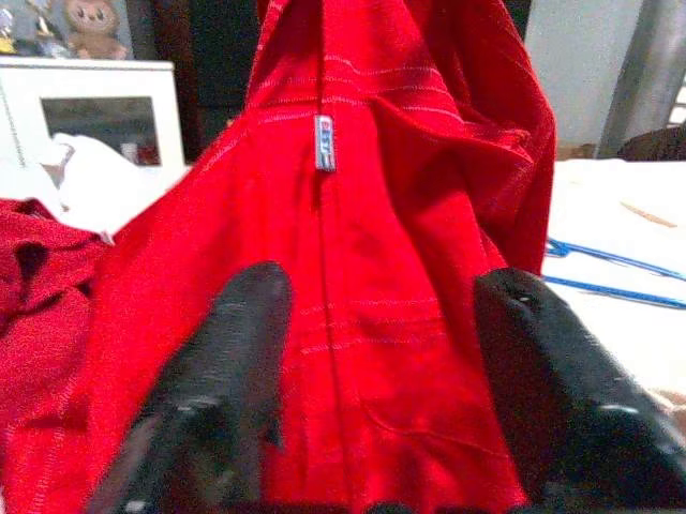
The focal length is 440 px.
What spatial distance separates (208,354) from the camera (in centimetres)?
6.5

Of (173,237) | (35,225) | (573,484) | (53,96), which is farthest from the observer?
(53,96)

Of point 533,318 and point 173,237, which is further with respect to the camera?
point 173,237

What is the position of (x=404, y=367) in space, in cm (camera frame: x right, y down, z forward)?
(1.9, 3.7, 14.7)

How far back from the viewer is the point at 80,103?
1.053 meters

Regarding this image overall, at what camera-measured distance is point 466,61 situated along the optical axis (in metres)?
0.166

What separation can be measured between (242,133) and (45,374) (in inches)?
5.60

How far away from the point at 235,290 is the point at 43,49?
1311mm

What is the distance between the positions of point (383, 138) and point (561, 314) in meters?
0.103

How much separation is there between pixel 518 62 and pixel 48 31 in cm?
149.8

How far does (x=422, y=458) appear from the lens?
0.142 meters

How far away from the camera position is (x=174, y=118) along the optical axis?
1.200 metres

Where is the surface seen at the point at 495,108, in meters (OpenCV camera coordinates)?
(0.057, -0.057, 0.166)

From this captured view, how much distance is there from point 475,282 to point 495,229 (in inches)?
2.80

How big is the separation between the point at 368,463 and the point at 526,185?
11.0 centimetres

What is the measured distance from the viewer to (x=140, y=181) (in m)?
0.434

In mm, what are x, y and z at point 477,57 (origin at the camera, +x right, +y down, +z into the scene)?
(49, -76, 163)

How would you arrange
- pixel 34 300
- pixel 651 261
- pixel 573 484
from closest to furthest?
pixel 573 484, pixel 34 300, pixel 651 261

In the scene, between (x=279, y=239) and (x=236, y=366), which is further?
(x=279, y=239)

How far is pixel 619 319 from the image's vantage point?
28.8cm

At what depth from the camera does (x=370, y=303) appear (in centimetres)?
15.2

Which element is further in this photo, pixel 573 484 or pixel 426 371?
pixel 426 371

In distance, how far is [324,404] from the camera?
143 millimetres
